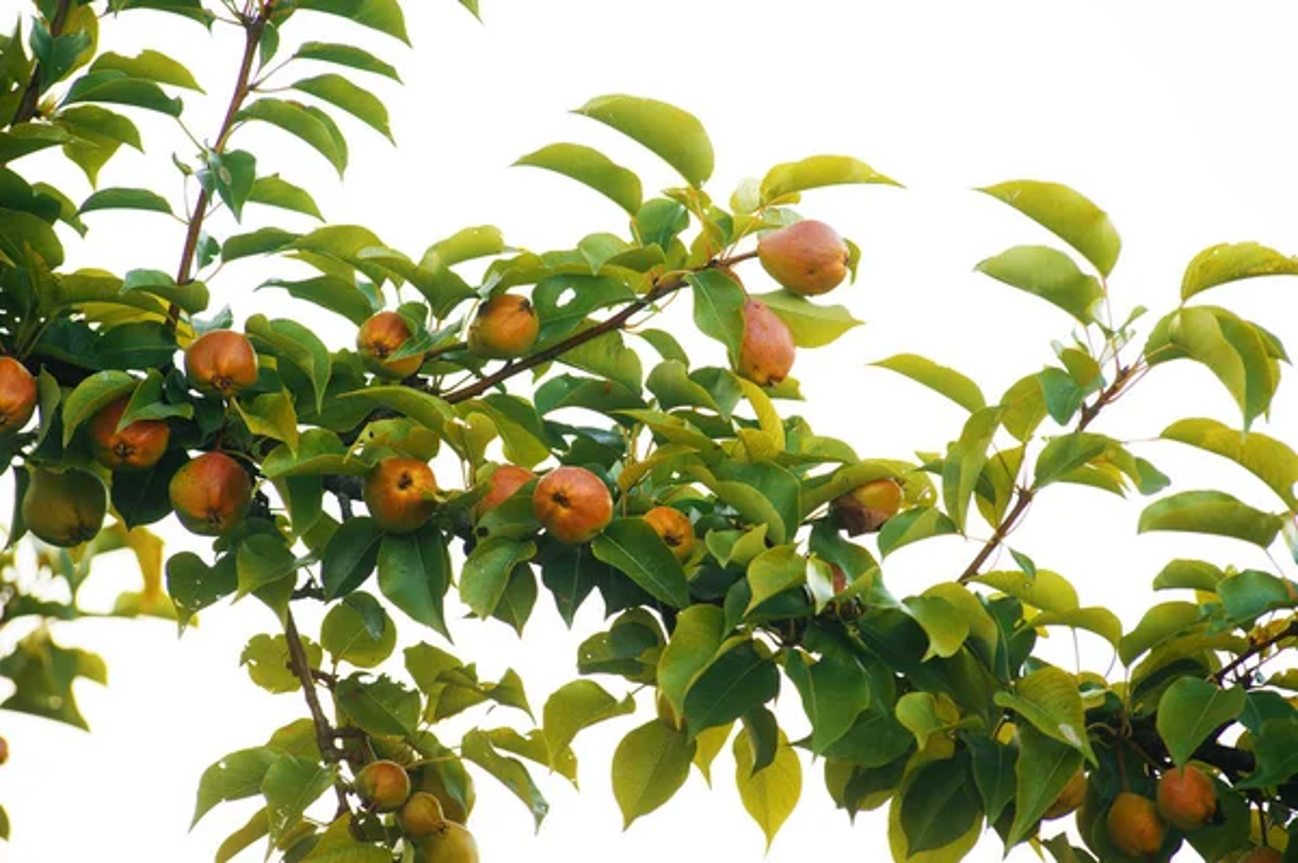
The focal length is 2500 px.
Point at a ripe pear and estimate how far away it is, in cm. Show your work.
Position in the image: (805, 258)
Edge pixels: (758, 247), (846, 267)
Apparent span = √((846 - 758)² + (267 - 247)²) = 90 px
Actual span ≈ 5.7 cm
Depth = focal length · actual span / apparent span = 2500 · 5.7 / 90 = 158.3 cm
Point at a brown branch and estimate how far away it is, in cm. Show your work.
Position in the image: (219, 148)
Edge pixels: (167, 329), (267, 5)
Apparent span = √((267 - 167)² + (329 - 5)²) = 339 px
Actual span ≈ 22.7 cm
Depth = focal length · actual span / apparent span = 2500 · 22.7 / 339 = 167.4 cm
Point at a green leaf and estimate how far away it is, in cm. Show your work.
Position in the image: (818, 176)
Edge pixels: (762, 182), (894, 180)
Apparent span = √((894 - 762)² + (182 - 180)²) = 132 px
Actual span ≈ 8.3 cm
Depth = focal length · actual span / apparent span = 2500 · 8.3 / 132 = 157.2 cm
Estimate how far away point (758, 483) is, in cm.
157.9
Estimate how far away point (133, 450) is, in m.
1.56
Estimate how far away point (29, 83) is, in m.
1.74
